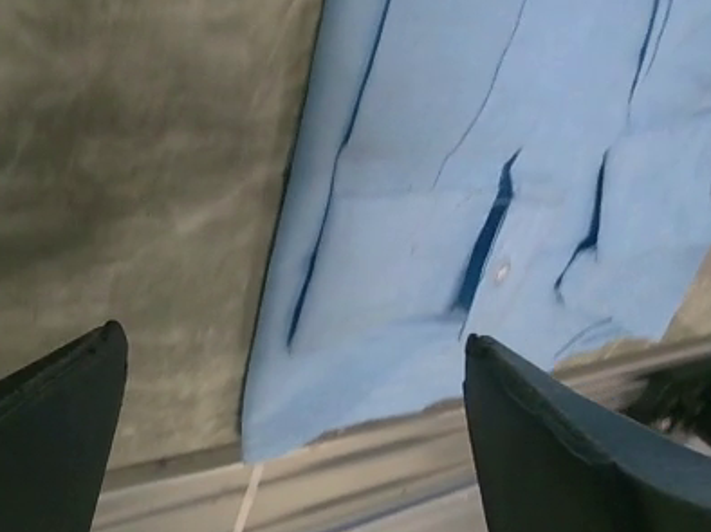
sideways alignment to the blue cloth near (581, 17): 8 centimeters right.
forward reach from the gripper tips to the blue cloth near (581, 17): 11 centimeters.
